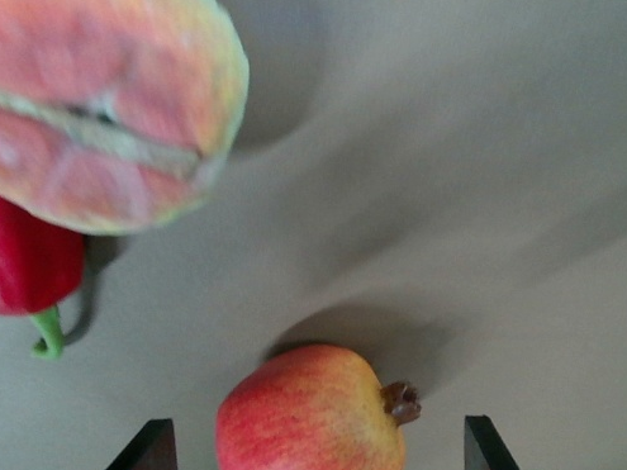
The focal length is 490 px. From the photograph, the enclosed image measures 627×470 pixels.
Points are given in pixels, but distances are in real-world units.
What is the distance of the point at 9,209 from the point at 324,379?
12.1cm

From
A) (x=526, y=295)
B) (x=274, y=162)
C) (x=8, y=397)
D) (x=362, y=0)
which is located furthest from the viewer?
(x=8, y=397)

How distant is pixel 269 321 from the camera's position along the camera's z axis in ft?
0.734

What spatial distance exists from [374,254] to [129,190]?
0.352ft

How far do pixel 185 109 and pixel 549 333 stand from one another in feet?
0.621

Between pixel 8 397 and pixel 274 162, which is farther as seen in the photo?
pixel 8 397

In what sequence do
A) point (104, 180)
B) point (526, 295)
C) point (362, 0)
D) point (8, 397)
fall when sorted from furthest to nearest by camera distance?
point (8, 397) > point (526, 295) > point (362, 0) > point (104, 180)

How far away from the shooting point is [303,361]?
0.645 ft

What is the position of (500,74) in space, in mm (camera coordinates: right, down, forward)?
(66, -57, 169)

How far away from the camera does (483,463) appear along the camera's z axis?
0.393 ft

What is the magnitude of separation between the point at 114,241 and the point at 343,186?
97mm

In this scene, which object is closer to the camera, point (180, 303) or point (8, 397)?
point (180, 303)

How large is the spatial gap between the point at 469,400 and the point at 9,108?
225mm

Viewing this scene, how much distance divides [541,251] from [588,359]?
0.071 meters

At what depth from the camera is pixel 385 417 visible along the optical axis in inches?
7.45

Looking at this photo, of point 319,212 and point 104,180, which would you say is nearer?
point 104,180

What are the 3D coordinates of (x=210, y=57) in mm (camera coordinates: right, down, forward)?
(-24, -42, 119)

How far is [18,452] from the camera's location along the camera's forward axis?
271 millimetres

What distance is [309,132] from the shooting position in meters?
0.182

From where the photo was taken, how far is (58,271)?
18.2 cm

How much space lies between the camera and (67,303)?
22.2 cm

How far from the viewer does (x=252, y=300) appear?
0.719 ft

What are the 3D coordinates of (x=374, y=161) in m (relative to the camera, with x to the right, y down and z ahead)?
(0.023, -0.028, 0.186)
